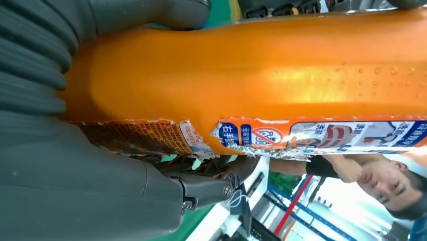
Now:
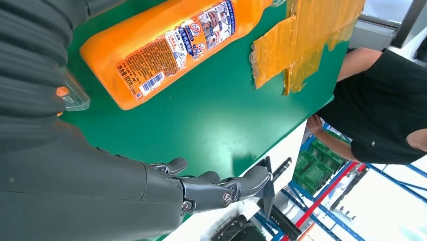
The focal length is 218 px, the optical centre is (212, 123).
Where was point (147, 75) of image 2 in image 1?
hidden
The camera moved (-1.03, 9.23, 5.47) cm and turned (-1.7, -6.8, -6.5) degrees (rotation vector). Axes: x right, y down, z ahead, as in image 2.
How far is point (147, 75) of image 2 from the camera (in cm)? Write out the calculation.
Same point in image 1: hidden, so can't triangulate
Depth: about 25.2 cm
